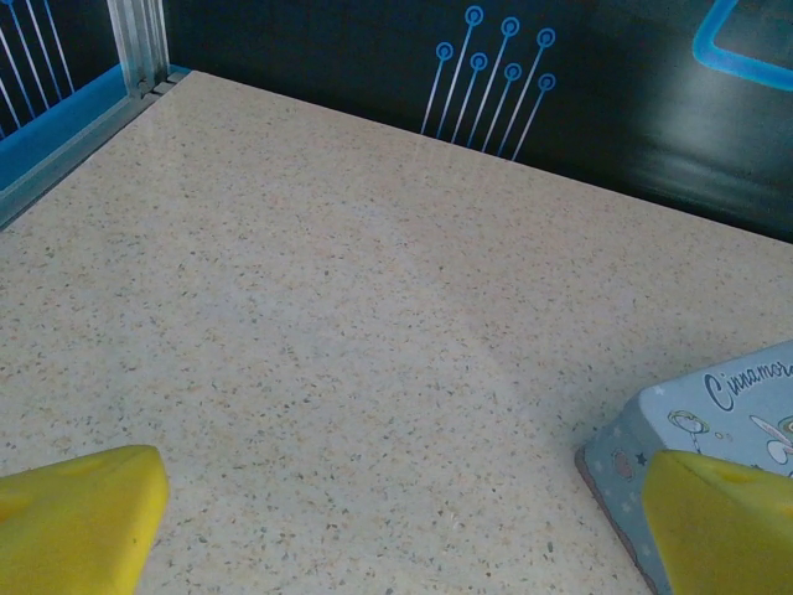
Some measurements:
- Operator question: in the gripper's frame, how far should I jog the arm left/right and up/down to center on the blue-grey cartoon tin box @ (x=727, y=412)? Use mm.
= 176 right; 101 down
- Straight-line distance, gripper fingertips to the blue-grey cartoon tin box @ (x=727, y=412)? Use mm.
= 246
